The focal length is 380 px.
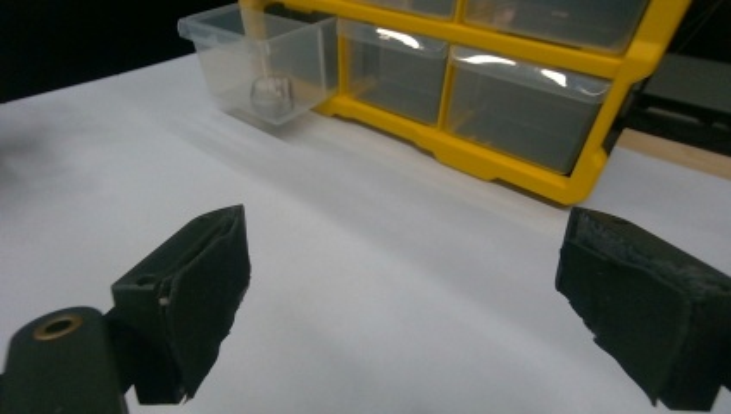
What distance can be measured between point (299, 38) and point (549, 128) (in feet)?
0.749

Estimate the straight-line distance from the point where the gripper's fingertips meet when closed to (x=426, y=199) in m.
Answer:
0.213

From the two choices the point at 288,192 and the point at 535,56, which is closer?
the point at 535,56

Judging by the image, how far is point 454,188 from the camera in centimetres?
33.2

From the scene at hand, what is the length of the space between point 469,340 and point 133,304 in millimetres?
197

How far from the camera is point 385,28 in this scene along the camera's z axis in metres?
0.334

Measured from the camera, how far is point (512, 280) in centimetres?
25.4

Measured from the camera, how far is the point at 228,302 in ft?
0.266

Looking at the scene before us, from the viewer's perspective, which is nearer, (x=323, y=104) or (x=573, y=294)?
(x=573, y=294)

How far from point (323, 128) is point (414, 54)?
0.438 feet

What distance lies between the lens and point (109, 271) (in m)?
0.252

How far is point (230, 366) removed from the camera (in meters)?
0.205

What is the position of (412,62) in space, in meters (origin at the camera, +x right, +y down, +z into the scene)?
(0.044, -0.131, 0.341)

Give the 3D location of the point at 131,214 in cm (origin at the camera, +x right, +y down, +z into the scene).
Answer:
(-18.6, 0.7, 29.8)

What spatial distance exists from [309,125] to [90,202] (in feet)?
0.714

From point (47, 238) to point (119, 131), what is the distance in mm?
164

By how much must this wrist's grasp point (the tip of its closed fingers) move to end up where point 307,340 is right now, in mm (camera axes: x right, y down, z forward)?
(-42, 71, 105)

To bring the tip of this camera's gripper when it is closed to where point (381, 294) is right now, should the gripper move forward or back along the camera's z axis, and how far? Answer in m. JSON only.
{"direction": "forward", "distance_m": 0.132}

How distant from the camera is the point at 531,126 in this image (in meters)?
0.298

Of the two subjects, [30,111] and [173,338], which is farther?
[30,111]

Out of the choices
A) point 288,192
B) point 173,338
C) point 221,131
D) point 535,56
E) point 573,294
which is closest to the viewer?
point 173,338

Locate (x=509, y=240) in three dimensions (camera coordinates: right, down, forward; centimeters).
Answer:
(10.9, 2.6, 28.3)

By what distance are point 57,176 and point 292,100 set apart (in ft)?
0.727

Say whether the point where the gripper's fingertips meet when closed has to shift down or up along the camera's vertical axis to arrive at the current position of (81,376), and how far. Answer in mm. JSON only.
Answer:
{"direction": "down", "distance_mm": 16}

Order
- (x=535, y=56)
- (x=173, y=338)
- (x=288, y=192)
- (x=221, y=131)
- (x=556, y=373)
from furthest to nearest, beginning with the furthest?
(x=221, y=131) > (x=288, y=192) > (x=535, y=56) > (x=556, y=373) > (x=173, y=338)

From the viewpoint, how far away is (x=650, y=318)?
68 millimetres

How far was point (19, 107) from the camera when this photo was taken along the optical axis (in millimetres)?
434
